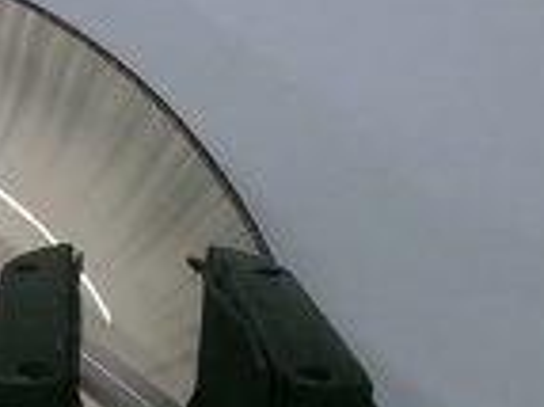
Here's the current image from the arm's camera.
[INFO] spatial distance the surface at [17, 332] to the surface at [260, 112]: 101 millimeters
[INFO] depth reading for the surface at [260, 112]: 174 millimeters
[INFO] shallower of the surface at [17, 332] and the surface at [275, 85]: The surface at [17, 332]
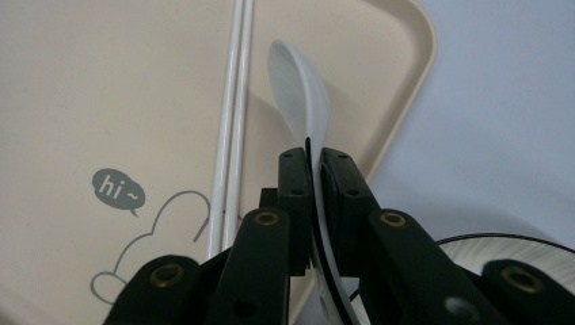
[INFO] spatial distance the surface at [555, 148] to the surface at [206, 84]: 209 millimeters
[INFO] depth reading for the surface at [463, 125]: 174 millimeters
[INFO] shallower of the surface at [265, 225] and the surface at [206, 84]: The surface at [265, 225]
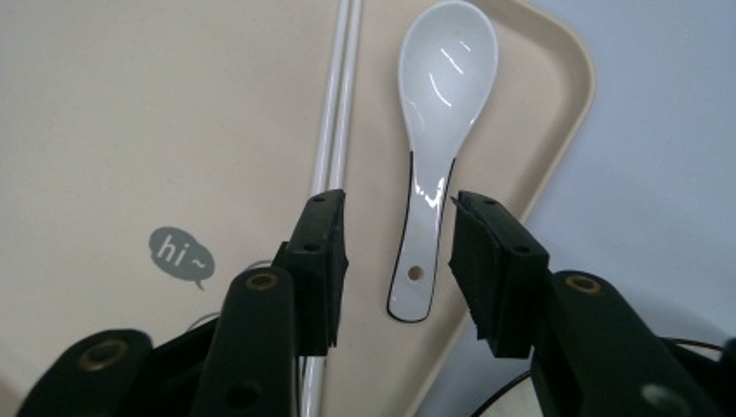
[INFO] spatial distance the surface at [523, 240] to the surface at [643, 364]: 31 millimeters
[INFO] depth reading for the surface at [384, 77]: 179 millimeters
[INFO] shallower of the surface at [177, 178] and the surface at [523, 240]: The surface at [523, 240]
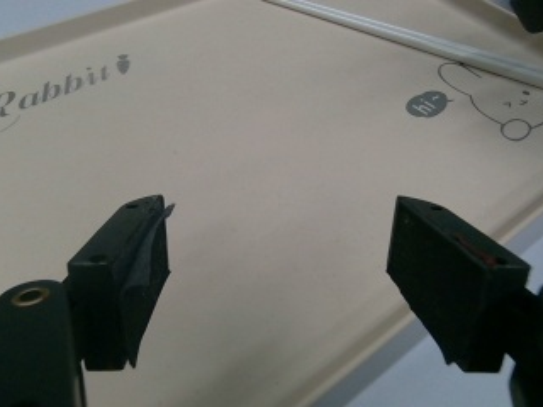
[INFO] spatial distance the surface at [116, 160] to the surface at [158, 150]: 23 millimeters
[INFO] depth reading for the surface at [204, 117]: 210 millimeters
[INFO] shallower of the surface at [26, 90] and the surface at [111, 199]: The surface at [111, 199]
